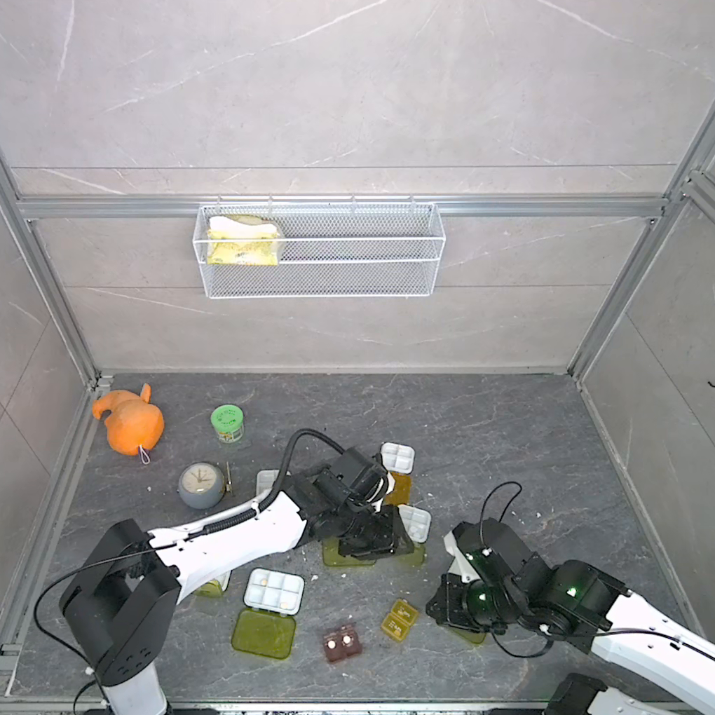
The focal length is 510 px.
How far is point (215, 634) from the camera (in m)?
0.85
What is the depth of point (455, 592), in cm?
68.3
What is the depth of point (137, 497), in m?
1.02
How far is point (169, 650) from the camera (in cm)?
83.4
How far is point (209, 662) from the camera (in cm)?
82.5
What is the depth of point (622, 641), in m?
0.50
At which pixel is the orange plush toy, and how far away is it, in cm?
(134, 423), 103.0 cm
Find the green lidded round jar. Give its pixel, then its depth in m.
(227, 420), 1.076 m
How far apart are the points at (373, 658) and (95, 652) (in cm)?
50.7
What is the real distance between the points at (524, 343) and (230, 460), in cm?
73.6
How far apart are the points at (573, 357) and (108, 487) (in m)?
1.11
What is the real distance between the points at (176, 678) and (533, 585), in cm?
56.4
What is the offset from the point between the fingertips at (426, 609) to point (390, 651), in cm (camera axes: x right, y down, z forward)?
-4.5, 9.3, 6.5
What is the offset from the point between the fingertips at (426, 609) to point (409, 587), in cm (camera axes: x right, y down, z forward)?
-0.1, 0.8, 12.5
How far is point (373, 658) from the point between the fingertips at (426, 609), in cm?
13.6
